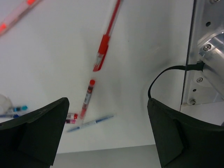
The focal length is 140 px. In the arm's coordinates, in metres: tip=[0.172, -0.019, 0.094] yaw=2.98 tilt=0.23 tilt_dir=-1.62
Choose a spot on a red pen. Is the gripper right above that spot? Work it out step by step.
Red pen: at (104, 45)
Spot straight below the gripper: (111, 60)
Offset right in the picture ≈ -0.009 m
Offset up in the picture ≈ 0.027 m
Picture right, in the arm's axes = (cos(yaw), sin(yaw)) = (cos(2.98), sin(2.98)) = (-0.987, 0.161)
Picture up, in the arm's axes = (-sin(yaw), cos(yaw)) = (-0.161, -0.987)
Move = offset right · picture right + offset up · picture up = -0.009 · (-0.987, 0.161) + 0.027 · (-0.161, -0.987) = (0.005, -0.028) m
Goal = tip + move = (0.172, -0.019) + (0.005, -0.028) = (0.177, -0.047) m
Distance to move = √(0.005² + (-0.028)²) = 0.028 m
Lined up (within 0.02 m)? 0.028 ≥ 0.02, so no
